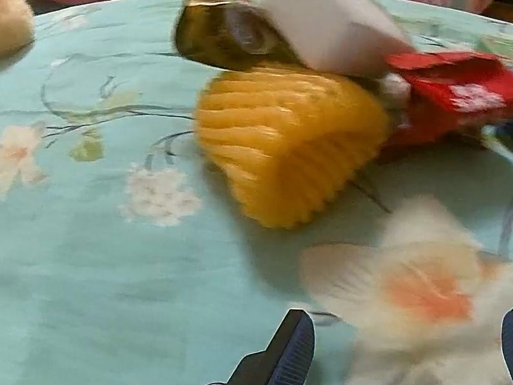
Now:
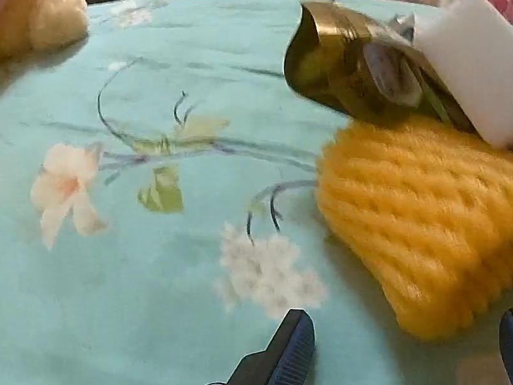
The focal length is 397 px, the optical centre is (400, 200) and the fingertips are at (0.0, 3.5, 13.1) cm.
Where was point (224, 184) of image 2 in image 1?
[133, 137]
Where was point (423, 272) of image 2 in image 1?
[255, 161]
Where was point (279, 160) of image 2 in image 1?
[177, 115]
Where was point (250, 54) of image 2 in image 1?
[165, 42]
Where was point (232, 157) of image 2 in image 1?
[142, 117]
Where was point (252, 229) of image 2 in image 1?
[151, 165]
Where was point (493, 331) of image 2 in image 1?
[332, 227]
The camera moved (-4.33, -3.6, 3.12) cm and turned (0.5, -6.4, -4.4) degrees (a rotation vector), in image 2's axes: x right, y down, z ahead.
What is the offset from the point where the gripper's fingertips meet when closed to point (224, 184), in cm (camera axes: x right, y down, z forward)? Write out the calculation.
Same point in image 1: (133, 137)
Lens distortion: too large to triangulate
Depth ≈ 16.1 cm
Right of the camera ≈ -7.7 cm
Down from the camera ≈ -0.7 cm
From the fingertips = (right, down, depth) − fingertips = (-7.7, -0.7, 16.1) − (0.0, 3.5, 13.1) = (-7.7, -4.2, 3.0) cm
Would the fingertips close on that exact spot? no
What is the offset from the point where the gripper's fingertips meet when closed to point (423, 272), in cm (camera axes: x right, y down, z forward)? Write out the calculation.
Same point in image 1: (255, 161)
Lens distortion: too large to triangulate
Depth ≈ 10.9 cm
Right of the camera = (x − centre x) × depth / focal length = (423 − 400) × 10.9 / 397 = 0.6 cm
Down from the camera = (y − centre y) × depth / focal length = (272 − 200) × 10.9 / 397 = 2.0 cm
From the fingertips = (right, down, depth) − fingertips = (0.6, 2.0, 10.9) − (0.0, 3.5, 13.1) = (0.6, -1.5, -2.2) cm
Would the fingertips close on that exact spot? no
